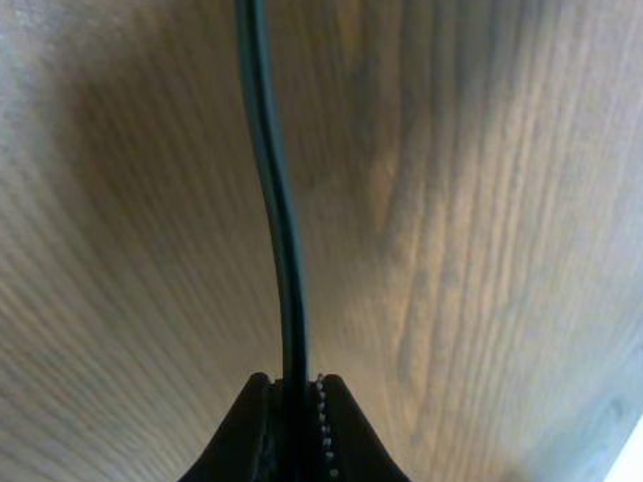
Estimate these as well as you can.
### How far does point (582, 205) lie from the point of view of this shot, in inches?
8.9

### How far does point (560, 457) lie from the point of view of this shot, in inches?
20.0

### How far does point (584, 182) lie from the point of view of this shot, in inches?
8.4

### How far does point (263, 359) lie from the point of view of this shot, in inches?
6.5

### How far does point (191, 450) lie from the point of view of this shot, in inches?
6.8

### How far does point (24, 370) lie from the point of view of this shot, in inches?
4.6

